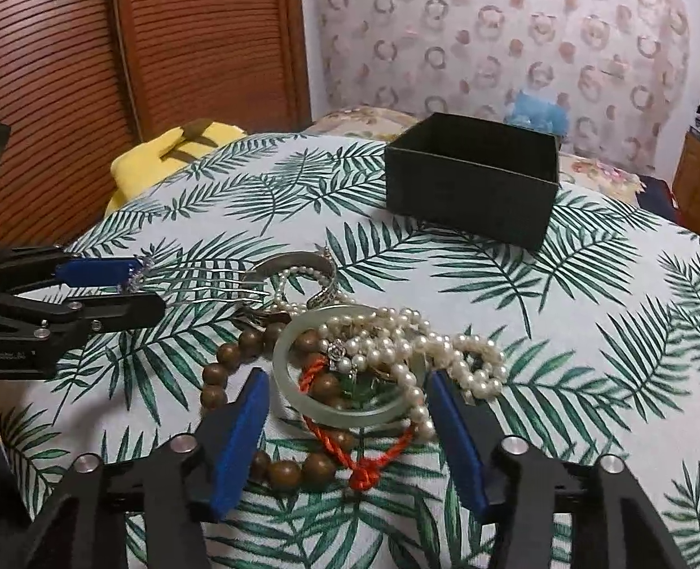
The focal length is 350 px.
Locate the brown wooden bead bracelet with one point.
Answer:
(289, 471)

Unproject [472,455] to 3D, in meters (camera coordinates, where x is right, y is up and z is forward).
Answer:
(0.030, -0.041, 0.073)

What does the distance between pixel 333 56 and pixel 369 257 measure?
231.8 centimetres

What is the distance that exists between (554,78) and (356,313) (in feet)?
6.948

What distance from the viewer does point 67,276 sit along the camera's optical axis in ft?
0.536

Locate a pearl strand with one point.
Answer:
(425,348)

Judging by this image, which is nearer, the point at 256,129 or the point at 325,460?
the point at 325,460

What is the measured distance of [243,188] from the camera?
339 millimetres

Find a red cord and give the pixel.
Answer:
(367, 465)

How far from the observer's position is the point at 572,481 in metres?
0.061

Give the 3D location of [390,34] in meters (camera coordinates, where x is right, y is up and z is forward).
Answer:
(0.247, 1.544, 1.735)

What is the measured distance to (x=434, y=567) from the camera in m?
0.097

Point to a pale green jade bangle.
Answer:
(344, 406)

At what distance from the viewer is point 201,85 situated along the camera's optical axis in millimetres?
882

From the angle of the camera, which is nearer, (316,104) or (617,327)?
(617,327)

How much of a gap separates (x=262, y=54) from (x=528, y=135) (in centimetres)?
116.3

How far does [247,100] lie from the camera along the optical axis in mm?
1089

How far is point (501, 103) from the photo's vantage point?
1.733 metres

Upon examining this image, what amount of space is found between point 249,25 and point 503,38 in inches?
56.14

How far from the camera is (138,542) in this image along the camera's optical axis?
0.323 ft

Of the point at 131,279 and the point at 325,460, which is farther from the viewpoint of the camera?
the point at 131,279
